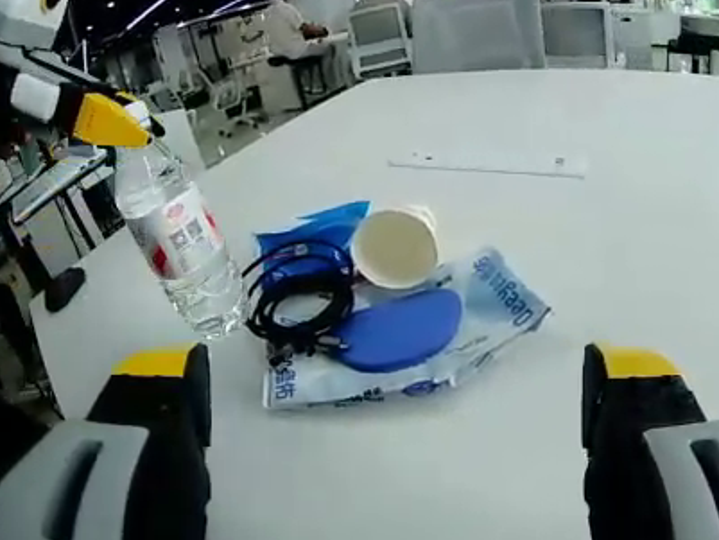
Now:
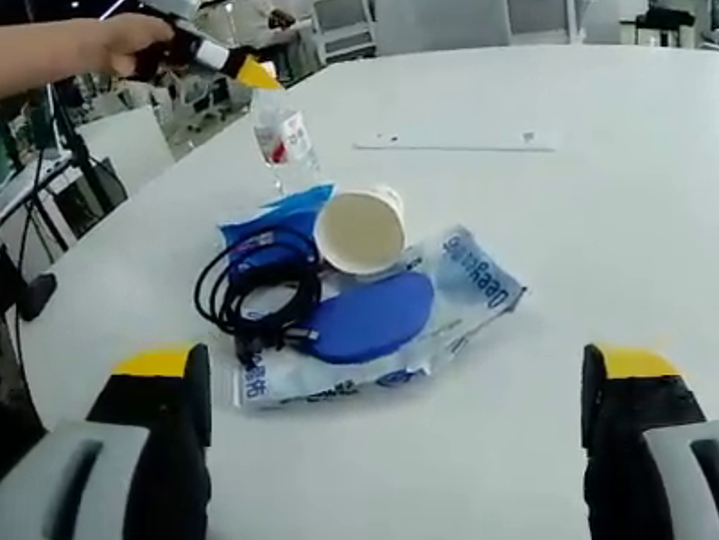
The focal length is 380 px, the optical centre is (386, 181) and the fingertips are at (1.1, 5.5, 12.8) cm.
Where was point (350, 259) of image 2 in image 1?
[384, 273]
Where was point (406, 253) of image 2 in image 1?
[437, 271]
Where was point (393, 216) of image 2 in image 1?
[428, 234]
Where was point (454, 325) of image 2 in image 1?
[480, 341]
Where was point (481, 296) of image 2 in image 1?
[507, 314]
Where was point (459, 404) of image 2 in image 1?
[481, 415]
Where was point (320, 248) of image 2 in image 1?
[355, 262]
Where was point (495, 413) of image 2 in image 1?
[513, 425]
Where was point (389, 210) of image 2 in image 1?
[425, 229]
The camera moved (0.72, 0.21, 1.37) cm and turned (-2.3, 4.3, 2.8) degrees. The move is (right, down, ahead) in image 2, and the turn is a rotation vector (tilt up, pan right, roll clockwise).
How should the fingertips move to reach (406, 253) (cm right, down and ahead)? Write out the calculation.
Match in image 1: (437, 271)
Lens distortion: small
Corrected for the turn = (437, 271) rotated by (2.3, -4.3, -2.8) degrees = (412, 253)
Shift in x = 412 − 406 = 6 px, too small to triangulate
Depth by eye ≈ 34.6 cm
Right of the camera = (x − centre x) × depth ÷ focal length = (406 − 386) × 34.6 ÷ 380 = 1.8 cm
Down from the camera = (y − centre y) × depth ÷ focal length = (253 − 181) × 34.6 ÷ 380 = 6.6 cm
From the fingertips = (right, down, depth) − fingertips = (1.8, 6.6, 34.6) − (1.1, 5.5, 12.8) = (0.7, 1.1, 21.8) cm
Between the fingers? no
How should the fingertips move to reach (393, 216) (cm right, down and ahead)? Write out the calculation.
Match in image 1: (428, 234)
Lens distortion: small
Corrected for the turn = (428, 234) rotated by (2.3, -4.3, -2.8) degrees = (401, 217)
Shift in x = 401 − 393 = 8 px, too small to triangulate
Depth by eye ≈ 31.4 cm
Right of the camera = (x − centre x) × depth ÷ focal length = (393 − 386) × 31.4 ÷ 380 = 0.6 cm
Down from the camera = (y − centre y) × depth ÷ focal length = (216 − 181) × 31.4 ÷ 380 = 2.9 cm
From the fingertips = (right, down, depth) − fingertips = (0.6, 2.9, 31.4) − (1.1, 5.5, 12.8) = (-0.5, -2.6, 18.6) cm
Between the fingers? no
